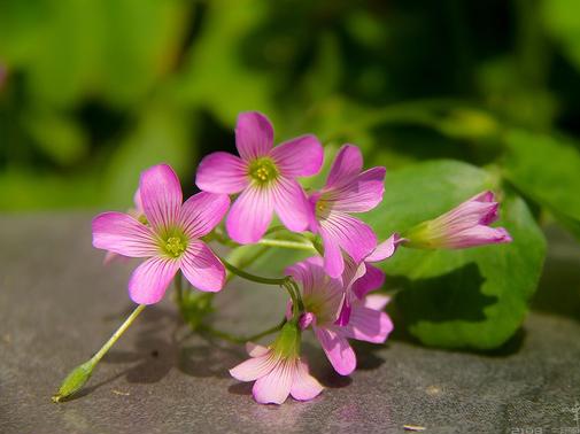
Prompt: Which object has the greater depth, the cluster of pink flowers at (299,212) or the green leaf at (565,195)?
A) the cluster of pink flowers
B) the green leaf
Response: B) the green leaf

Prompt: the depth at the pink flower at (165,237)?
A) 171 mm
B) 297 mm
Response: A) 171 mm

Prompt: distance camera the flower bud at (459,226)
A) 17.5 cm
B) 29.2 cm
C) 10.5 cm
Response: A) 17.5 cm

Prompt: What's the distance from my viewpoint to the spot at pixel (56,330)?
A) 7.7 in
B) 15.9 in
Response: A) 7.7 in

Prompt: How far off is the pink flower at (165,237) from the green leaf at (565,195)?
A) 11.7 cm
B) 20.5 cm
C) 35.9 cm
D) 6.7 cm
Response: D) 6.7 cm

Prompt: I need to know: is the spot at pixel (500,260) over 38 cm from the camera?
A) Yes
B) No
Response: B) No

